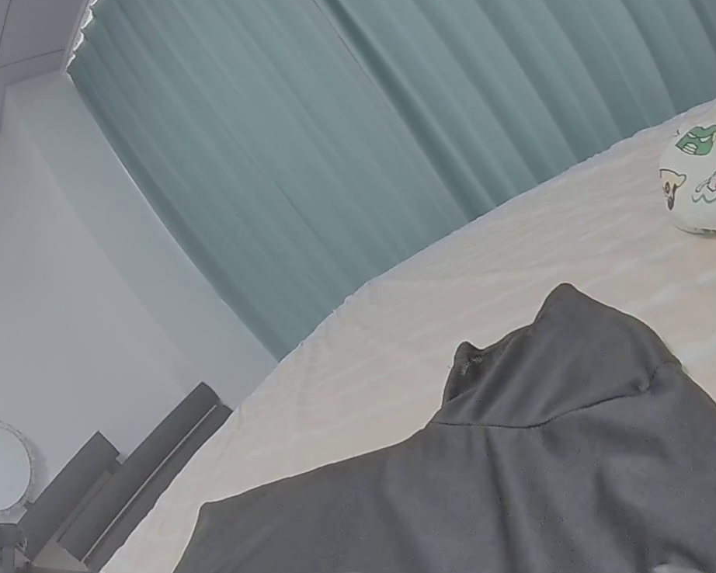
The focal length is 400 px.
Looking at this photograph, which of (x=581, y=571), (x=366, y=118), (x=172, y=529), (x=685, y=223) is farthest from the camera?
(x=366, y=118)

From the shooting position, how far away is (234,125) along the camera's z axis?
205.0cm

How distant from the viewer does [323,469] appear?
14.47 inches

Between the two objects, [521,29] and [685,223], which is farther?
[521,29]

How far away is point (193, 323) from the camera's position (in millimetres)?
2569

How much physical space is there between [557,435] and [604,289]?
0.171 m

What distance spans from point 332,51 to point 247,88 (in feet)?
1.596

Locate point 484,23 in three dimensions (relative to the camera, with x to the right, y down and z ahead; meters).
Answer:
(0.377, -0.958, 1.310)

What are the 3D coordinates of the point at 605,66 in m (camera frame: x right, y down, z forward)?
(0.771, -0.808, 1.159)

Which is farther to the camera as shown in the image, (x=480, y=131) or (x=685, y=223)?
(x=480, y=131)

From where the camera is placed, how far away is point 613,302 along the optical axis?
265 mm

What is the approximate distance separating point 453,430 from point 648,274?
0.198m

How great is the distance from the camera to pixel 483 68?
1383mm

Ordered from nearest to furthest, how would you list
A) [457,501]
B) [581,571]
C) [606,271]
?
[581,571]
[457,501]
[606,271]

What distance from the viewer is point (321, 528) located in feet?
0.902

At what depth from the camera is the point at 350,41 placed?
159.2 cm

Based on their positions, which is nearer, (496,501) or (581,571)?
(581,571)

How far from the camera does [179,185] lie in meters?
2.422

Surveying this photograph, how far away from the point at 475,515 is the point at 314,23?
75.14 inches

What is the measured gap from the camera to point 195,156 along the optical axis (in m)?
2.257

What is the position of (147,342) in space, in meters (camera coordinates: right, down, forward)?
(-1.262, 0.276, 2.395)

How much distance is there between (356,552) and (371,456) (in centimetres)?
10.5

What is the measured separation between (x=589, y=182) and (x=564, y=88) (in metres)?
0.783
